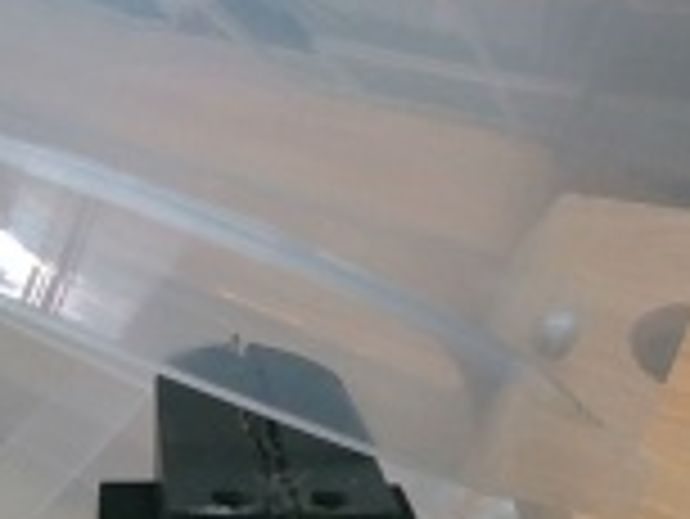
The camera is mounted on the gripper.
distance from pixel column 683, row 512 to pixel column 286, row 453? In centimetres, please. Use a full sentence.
Taking depth into account, pixel column 683, row 512 and pixel column 286, row 453 are 29.2cm apart.

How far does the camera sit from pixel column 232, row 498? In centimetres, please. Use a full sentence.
The camera sees pixel column 232, row 498 at a depth of 8.4cm.

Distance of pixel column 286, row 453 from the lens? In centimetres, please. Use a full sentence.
From the viewpoint of this photo, pixel column 286, row 453 is 9.3cm away.

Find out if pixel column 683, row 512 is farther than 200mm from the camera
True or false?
true

